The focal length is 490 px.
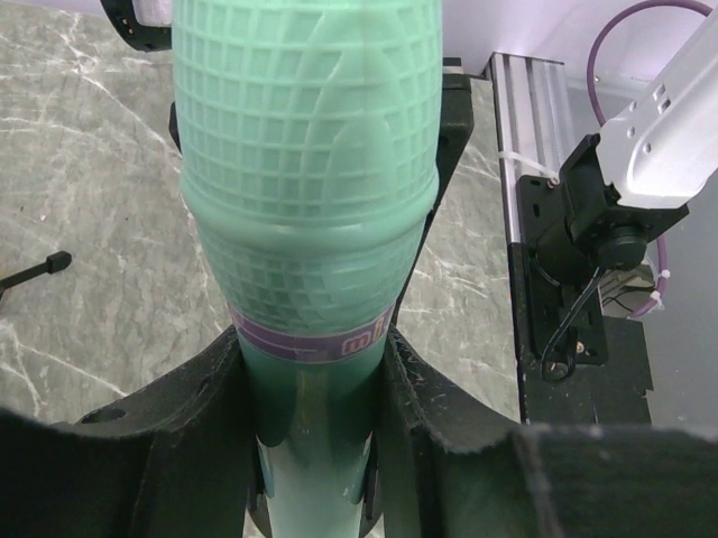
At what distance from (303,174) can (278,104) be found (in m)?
0.010

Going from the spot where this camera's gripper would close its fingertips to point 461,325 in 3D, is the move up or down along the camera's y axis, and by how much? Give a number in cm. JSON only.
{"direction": "down", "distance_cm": 3.3}

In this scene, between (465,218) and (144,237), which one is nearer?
(144,237)

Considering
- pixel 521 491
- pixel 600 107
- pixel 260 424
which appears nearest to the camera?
pixel 521 491

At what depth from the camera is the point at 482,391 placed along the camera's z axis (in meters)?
0.417

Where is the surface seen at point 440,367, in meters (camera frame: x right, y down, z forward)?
(0.070, 0.085, 0.420)

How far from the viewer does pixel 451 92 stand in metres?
0.141

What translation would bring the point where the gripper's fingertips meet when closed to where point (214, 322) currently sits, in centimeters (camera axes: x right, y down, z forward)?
(-11.0, 2.6, 25.4)

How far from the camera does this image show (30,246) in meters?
0.405

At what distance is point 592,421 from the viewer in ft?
1.372

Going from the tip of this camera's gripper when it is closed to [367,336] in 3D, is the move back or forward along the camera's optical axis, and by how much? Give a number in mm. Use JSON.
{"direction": "back", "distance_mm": 50}

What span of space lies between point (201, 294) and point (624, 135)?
1.120 feet

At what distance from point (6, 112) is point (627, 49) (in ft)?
2.300

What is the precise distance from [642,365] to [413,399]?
44.5 cm

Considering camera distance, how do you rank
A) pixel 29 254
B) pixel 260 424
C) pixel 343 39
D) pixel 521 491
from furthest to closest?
1. pixel 29 254
2. pixel 260 424
3. pixel 343 39
4. pixel 521 491

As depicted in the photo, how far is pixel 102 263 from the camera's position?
409mm

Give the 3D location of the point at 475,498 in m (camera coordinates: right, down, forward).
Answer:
(0.012, 0.023, 0.049)

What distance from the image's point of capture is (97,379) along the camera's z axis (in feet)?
1.207

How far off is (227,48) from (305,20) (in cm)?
1.2

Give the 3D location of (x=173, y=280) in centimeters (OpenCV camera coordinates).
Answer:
(-16.1, 1.0, 41.3)

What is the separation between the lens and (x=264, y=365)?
0.338ft

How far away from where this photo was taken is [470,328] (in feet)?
1.446

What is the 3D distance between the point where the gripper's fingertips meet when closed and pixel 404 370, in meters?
0.053

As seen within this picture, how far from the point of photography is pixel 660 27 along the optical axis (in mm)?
576

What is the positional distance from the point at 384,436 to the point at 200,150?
6.9cm

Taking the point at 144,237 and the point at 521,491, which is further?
the point at 144,237

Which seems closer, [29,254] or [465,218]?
[29,254]
